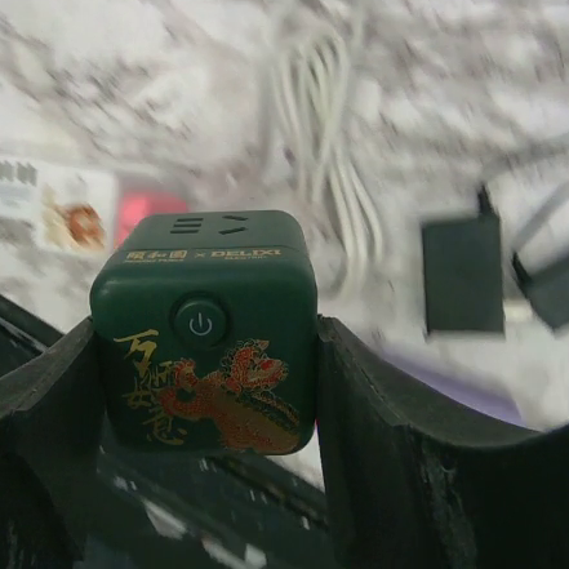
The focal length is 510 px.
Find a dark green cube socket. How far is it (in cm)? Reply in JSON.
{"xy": [203, 332], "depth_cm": 11.9}
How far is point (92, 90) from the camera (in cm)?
39.1
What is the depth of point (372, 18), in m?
0.32
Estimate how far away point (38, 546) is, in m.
0.08
